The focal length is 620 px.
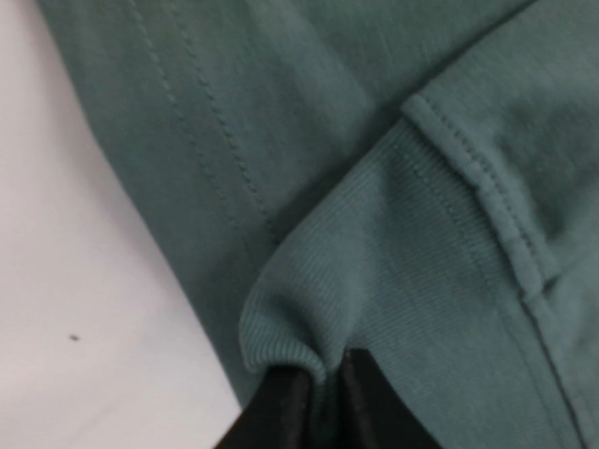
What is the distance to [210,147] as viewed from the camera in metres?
0.121

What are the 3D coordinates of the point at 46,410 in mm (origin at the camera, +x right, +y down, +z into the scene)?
(-56, 42, 139)

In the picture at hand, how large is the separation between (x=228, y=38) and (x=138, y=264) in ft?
0.156

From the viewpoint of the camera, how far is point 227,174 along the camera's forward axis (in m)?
0.122

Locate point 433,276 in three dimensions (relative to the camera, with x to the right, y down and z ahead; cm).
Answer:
(2.9, 1.1, 13.2)

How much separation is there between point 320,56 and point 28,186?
6.1cm

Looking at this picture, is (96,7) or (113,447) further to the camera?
(113,447)

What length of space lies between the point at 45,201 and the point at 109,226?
0.51 inches

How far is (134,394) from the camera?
0.136 m

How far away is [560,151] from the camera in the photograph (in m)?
0.133

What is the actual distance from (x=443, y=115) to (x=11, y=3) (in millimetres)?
82

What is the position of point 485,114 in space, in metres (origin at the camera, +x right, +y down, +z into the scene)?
(0.038, -0.023, 0.128)

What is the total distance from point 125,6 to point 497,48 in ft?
0.240

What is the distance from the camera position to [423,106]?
0.408ft

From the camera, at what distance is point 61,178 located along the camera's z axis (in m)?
0.120

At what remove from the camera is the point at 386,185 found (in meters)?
0.128

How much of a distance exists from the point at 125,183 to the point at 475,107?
0.235 feet

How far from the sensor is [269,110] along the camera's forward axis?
12.1 centimetres

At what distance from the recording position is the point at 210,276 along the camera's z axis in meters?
0.125

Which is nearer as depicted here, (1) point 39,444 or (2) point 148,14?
(2) point 148,14
